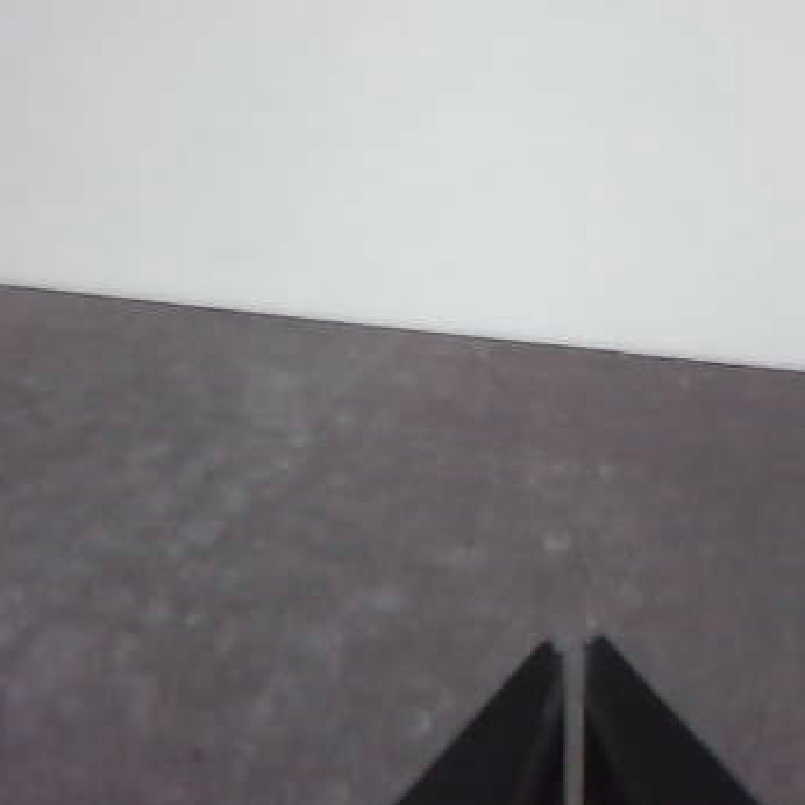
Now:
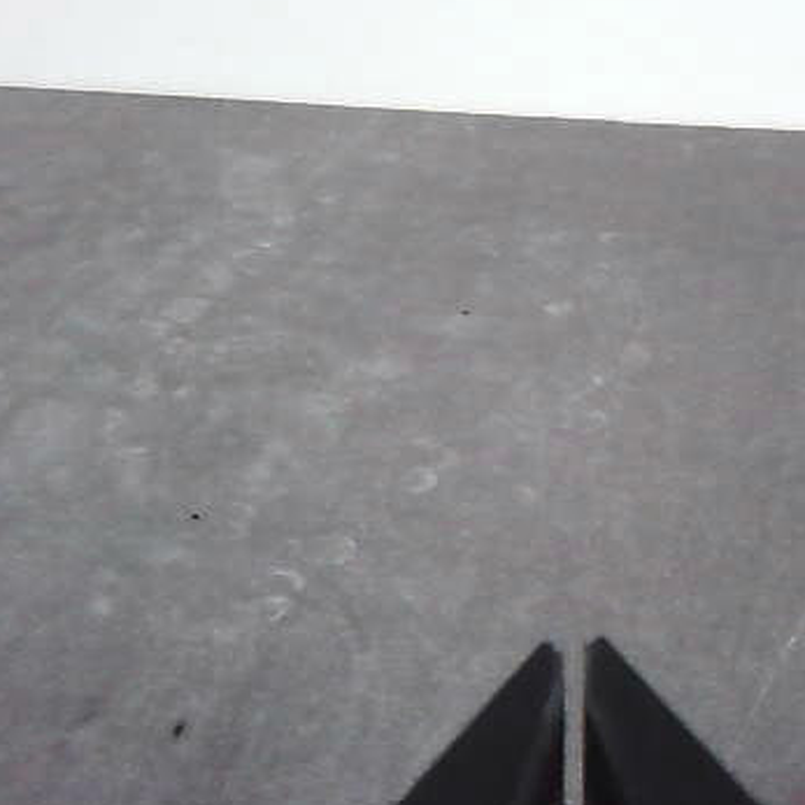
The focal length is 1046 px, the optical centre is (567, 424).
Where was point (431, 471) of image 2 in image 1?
[428, 714]
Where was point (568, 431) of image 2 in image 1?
hidden
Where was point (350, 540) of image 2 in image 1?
[345, 787]
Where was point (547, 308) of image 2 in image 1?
[547, 543]
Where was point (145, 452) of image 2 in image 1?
[154, 682]
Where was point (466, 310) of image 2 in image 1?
[469, 542]
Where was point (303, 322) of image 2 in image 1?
[314, 548]
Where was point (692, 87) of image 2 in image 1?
[689, 326]
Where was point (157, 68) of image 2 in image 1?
[193, 283]
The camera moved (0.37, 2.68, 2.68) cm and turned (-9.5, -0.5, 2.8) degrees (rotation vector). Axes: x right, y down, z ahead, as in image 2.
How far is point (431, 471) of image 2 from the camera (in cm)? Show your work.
Same point in image 1: (428, 714)
Lens distortion: small
With the camera's turn undone = (428, 714) rotated by (9.5, 0.5, -2.8) degrees = (451, 540)
Parallax in y = 540 - 471 = 69 px
Pixels from centre = 540 - 424 = 116 px
Depth = (focal length × move down - pixels from centre × move ahead) / parallax = (1046 × 2.68 - 116 × 2.68) / 69 = (2803.28 - 310.88) / 69 = 2492.4 / 69 = 36.1 cm
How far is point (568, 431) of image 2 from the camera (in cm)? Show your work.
Same point in image 1: hidden, so can't triangulate
Depth ≈ 38.6 cm
